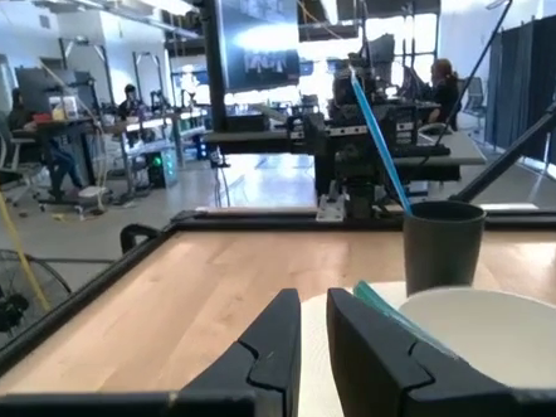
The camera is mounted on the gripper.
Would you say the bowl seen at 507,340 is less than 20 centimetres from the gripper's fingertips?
No.
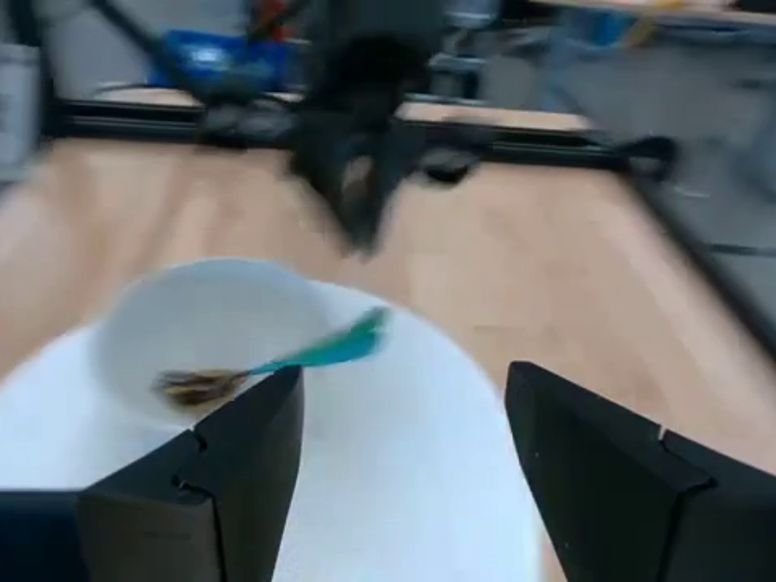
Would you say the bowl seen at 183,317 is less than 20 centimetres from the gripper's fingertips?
No.
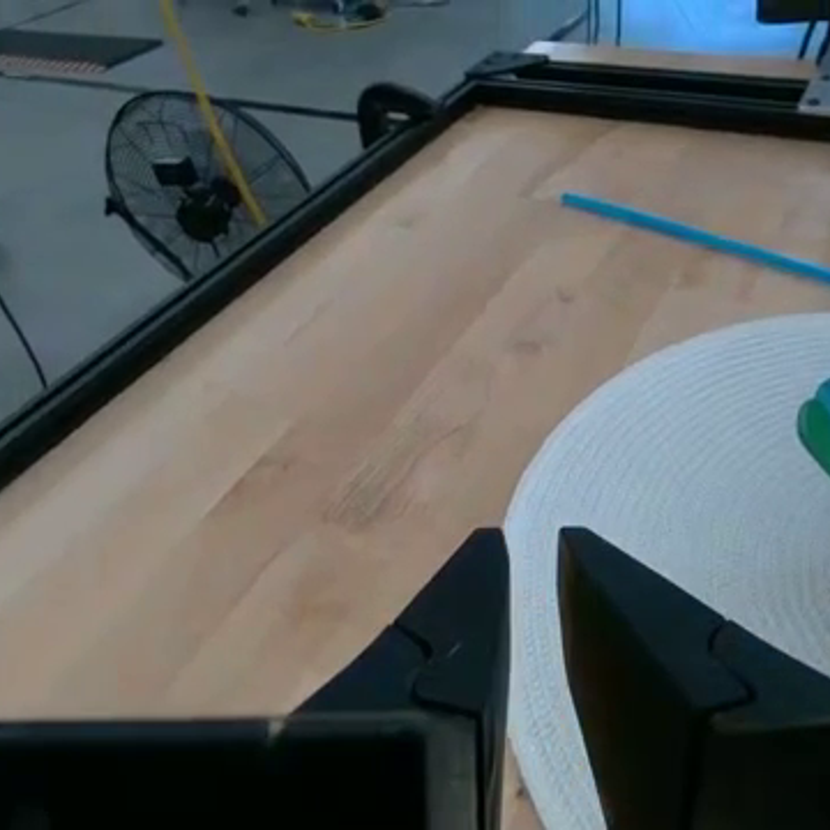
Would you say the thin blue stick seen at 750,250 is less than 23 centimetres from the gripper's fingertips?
No.
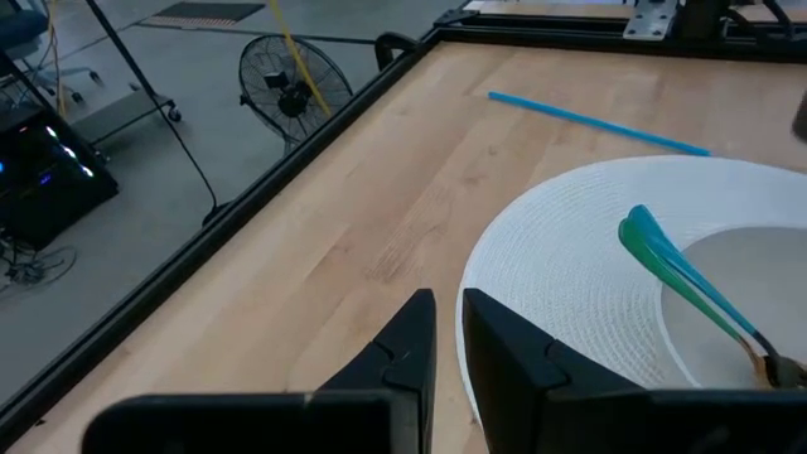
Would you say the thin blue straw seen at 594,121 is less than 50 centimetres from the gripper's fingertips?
Yes.
